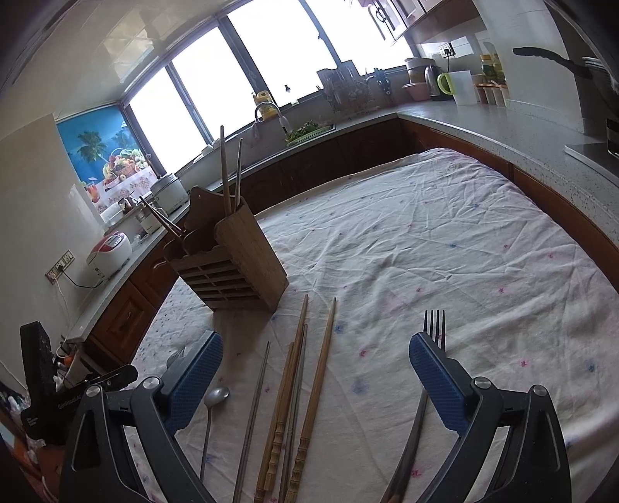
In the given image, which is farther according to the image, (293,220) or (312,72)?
(312,72)

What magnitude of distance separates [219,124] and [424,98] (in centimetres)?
169.5

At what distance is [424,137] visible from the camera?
0.77m

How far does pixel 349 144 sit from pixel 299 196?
770 millimetres

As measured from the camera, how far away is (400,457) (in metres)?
0.12

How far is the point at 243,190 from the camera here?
4.469 feet

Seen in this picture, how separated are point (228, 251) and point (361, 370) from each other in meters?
0.19

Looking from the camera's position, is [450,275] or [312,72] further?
[312,72]

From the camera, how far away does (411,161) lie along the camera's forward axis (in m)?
0.50

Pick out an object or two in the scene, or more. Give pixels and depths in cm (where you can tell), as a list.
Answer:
- sink (283, 121): 144.6 cm
- grey counter (503, 128)
- wooden utensil holder (236, 263): 26.6 cm
- spoon (217, 395): 23.5 cm
- floral tablecloth (445, 248): 26.4 cm

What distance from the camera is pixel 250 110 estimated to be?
1.67m

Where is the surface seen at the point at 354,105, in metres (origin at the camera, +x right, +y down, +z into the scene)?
(0.264, -1.057, 1.308)

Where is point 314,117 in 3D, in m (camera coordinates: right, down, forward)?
(0.001, -1.065, 1.481)

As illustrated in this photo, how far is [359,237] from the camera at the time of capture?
36.2cm

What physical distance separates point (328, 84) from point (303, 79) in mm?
426

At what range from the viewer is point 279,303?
32.1 cm

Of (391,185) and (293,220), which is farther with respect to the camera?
(293,220)

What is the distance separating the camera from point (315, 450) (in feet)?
0.50
